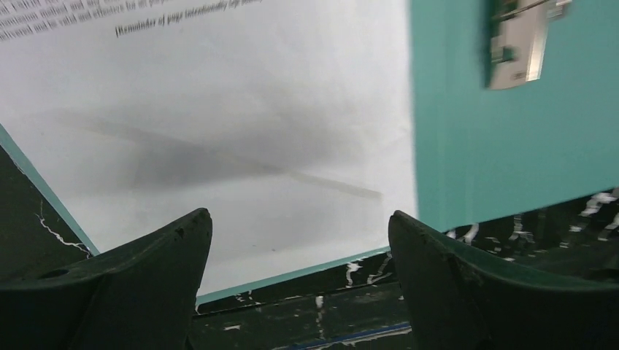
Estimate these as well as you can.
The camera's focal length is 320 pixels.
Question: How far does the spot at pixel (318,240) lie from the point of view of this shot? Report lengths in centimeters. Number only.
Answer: 22.4

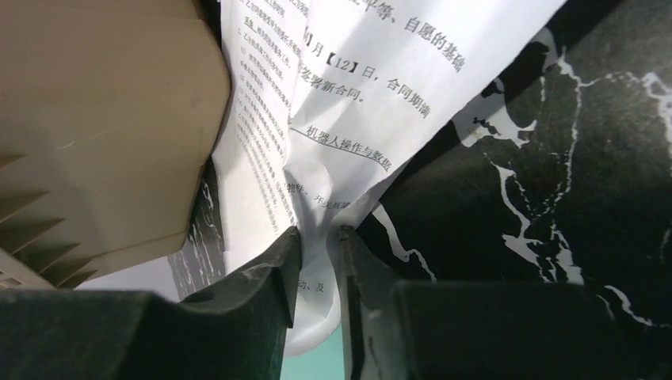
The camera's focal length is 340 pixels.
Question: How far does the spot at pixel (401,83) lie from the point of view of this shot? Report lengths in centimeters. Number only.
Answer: 8.8

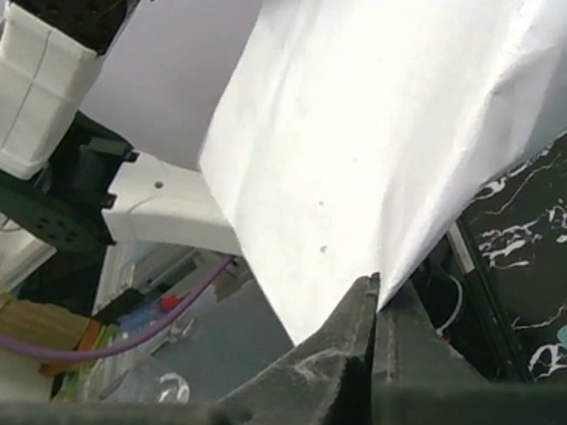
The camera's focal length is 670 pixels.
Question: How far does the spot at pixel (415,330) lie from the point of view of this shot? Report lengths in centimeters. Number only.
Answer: 10.3

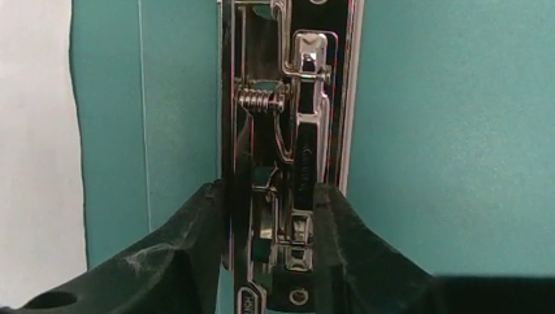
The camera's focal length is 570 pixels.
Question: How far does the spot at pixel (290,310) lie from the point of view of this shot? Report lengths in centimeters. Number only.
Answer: 15.4

